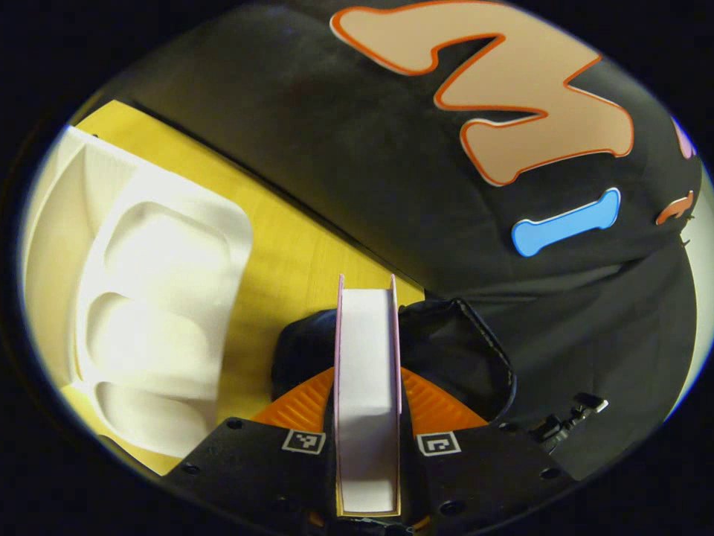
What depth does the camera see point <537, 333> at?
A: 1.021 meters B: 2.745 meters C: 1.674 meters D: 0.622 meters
D
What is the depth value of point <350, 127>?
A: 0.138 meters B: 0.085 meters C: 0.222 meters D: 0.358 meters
C
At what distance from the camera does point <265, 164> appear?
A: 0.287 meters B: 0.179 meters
A
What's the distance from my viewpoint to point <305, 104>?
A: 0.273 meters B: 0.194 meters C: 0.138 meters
B
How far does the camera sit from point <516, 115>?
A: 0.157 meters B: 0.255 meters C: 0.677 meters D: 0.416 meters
A
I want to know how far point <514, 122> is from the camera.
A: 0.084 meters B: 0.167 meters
B
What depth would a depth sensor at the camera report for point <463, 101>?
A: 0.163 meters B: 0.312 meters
A
